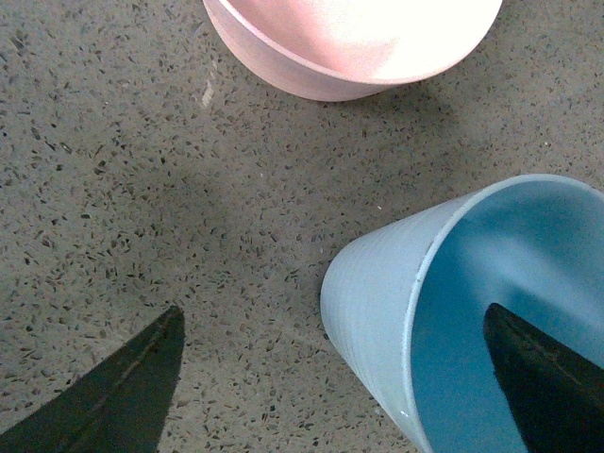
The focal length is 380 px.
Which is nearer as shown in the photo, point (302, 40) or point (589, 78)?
point (302, 40)

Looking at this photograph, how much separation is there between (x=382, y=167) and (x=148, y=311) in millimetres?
113

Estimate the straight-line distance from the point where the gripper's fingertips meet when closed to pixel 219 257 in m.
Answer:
0.06

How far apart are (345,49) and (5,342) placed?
16.6 centimetres

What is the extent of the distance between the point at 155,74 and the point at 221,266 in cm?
7.8

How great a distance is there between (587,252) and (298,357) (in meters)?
0.10

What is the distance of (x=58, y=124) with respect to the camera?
5.17 inches

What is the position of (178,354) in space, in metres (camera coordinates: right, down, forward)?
(-0.031, 0.031, 0.095)

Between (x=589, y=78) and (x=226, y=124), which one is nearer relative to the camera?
(x=226, y=124)

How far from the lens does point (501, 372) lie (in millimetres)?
93

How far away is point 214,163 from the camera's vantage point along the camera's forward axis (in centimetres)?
14.6

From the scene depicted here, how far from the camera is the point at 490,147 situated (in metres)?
0.19

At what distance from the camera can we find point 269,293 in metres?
0.15

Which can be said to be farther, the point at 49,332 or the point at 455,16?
the point at 455,16

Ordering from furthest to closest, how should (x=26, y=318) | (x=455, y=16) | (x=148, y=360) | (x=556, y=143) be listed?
1. (x=556, y=143)
2. (x=455, y=16)
3. (x=26, y=318)
4. (x=148, y=360)

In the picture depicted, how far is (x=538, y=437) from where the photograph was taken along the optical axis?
0.267 ft

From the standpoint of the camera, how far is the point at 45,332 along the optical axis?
0.407 ft

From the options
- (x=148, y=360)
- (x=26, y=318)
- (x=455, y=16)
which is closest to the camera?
(x=148, y=360)

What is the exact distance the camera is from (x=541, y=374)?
0.259 ft

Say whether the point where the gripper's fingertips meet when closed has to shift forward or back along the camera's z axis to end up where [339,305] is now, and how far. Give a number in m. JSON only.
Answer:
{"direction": "forward", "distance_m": 0.023}

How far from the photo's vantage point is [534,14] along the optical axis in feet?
0.68

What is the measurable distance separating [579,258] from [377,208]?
0.08 metres

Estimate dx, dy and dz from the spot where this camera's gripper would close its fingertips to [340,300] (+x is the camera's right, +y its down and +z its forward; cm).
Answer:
(0.5, 0.0, 2.3)

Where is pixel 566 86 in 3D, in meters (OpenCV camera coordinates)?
(0.148, -0.081, 0.209)

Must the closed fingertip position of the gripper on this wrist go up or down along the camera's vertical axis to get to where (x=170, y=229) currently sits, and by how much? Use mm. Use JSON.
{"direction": "up", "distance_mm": 23}

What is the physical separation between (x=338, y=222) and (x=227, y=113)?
63mm

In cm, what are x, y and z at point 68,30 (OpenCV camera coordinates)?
(-8.5, -7.3, 13.5)
